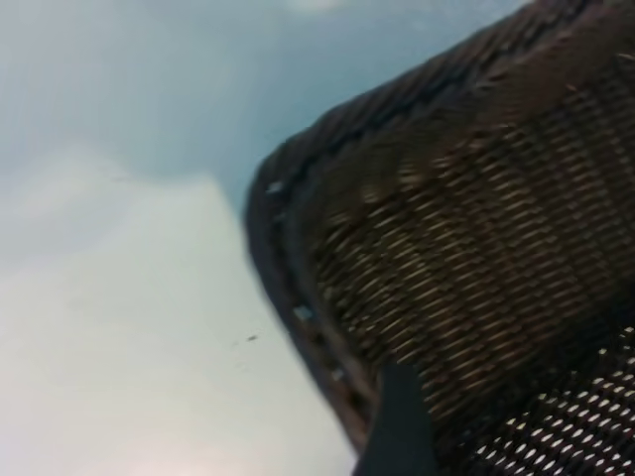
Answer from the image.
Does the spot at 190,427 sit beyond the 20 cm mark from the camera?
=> Yes.
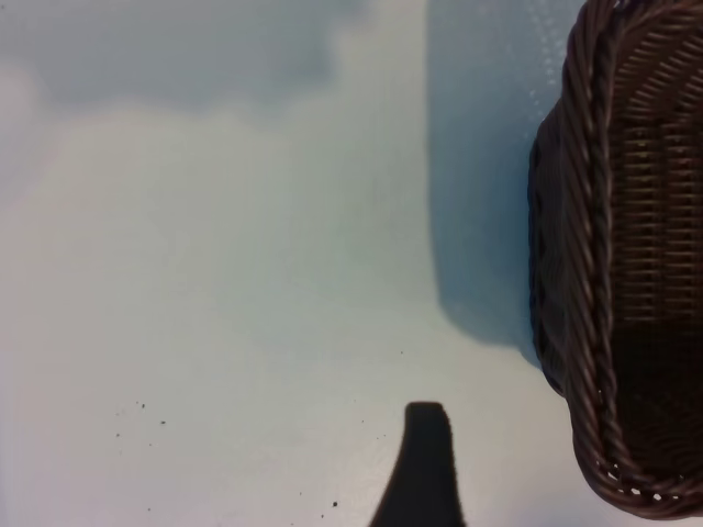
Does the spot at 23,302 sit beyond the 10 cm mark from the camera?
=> Yes.
